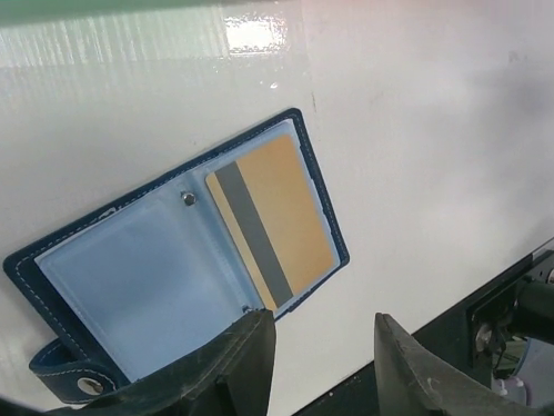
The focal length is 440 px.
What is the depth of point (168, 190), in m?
0.197
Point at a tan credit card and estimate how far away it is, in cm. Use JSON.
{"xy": [262, 192], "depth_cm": 22.8}
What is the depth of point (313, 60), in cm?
24.0
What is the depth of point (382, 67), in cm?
27.7
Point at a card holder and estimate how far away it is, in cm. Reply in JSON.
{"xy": [231, 235], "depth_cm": 22.1}
